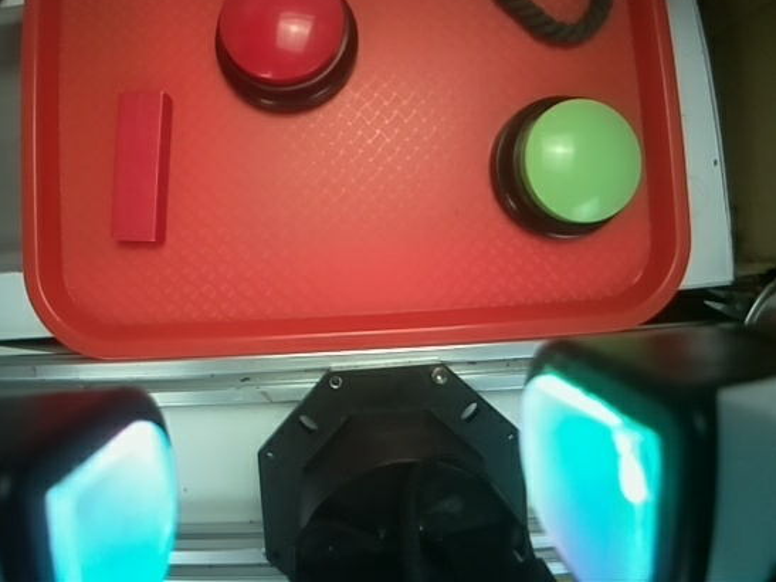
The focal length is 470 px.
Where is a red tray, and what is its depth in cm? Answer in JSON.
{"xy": [346, 226], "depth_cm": 28.9}
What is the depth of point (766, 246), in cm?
28.3
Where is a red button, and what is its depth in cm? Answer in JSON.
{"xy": [283, 26], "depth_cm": 25.2}
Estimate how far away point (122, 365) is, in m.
0.283
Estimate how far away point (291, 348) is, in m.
0.276
